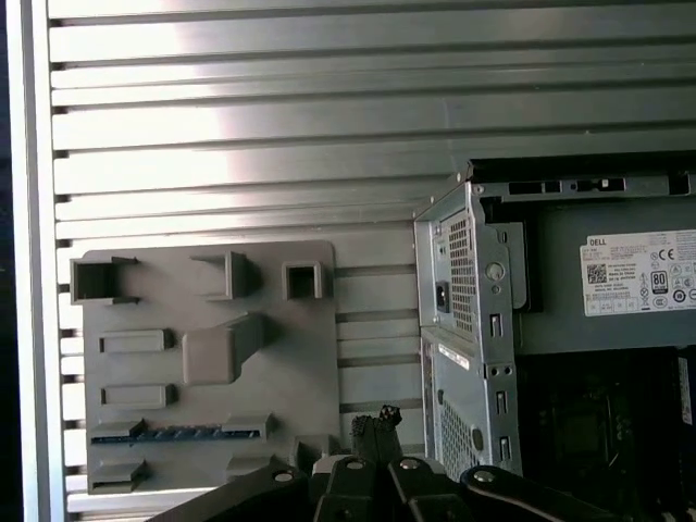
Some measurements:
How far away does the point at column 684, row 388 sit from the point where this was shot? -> Around 349 mm.
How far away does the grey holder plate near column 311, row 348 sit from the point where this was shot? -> Around 373 mm.
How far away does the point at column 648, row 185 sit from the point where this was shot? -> Around 220 mm.
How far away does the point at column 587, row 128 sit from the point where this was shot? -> Around 390 mm.
